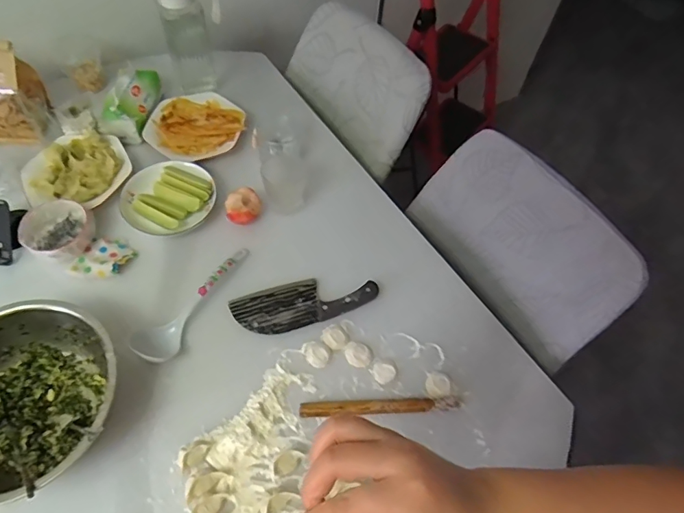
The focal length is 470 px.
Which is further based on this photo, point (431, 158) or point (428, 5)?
point (431, 158)

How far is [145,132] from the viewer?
984mm

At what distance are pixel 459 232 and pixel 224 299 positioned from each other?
0.47m

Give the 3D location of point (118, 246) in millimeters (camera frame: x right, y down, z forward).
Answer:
(-420, -19, 846)

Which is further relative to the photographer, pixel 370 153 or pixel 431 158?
pixel 431 158

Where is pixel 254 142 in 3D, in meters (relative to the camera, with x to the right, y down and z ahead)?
(-0.180, -0.234, 0.948)

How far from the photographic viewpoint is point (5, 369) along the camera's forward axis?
0.70m

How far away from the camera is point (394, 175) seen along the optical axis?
1.68 metres

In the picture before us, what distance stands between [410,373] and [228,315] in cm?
31.3

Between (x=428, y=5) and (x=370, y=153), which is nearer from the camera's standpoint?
(x=370, y=153)

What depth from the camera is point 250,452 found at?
2.180ft

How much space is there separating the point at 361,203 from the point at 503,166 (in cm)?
26.2

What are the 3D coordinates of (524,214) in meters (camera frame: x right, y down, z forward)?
(0.308, -0.072, 0.829)

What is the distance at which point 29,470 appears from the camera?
616mm

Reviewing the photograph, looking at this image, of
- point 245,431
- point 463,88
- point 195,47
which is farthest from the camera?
point 463,88

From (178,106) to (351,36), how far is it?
43.7 cm

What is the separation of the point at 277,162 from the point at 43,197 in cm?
45.7

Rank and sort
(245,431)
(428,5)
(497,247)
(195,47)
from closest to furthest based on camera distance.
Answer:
(245,431)
(497,247)
(195,47)
(428,5)

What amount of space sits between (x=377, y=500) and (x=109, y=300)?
26.55 inches

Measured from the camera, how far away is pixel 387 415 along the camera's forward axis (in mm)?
701

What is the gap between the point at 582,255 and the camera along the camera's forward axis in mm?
762

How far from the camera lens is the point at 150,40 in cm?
161.2

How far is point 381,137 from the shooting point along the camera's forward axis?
1.05 meters
